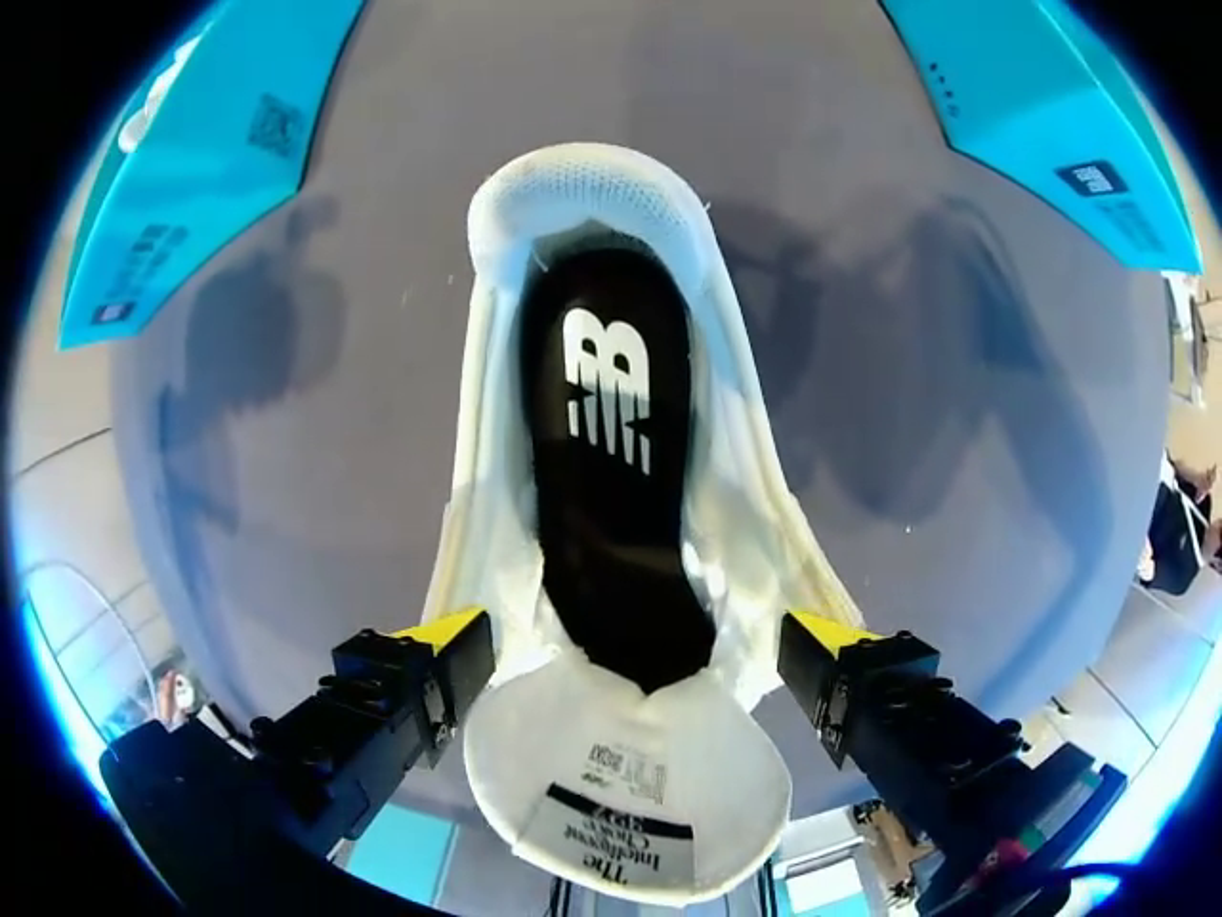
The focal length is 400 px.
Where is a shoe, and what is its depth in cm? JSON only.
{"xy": [625, 530], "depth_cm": 15.0}
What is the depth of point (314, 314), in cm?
16.1
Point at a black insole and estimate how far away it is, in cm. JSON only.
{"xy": [604, 316], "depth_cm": 12.8}
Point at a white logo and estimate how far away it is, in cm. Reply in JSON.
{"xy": [604, 358], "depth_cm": 13.3}
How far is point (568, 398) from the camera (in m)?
0.139
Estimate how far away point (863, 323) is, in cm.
16.8
